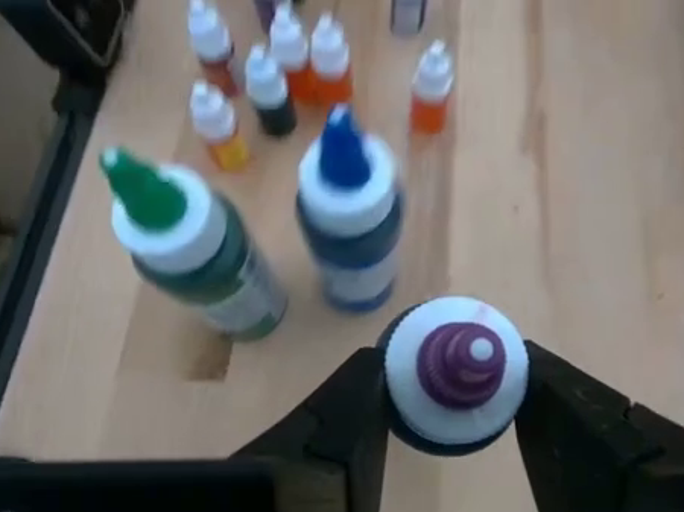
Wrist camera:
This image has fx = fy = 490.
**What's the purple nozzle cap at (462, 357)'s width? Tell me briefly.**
Maybe 1.5 cm.

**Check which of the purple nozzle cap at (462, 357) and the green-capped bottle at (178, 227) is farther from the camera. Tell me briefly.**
the green-capped bottle

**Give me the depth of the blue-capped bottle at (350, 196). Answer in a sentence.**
That's 13.7 cm.

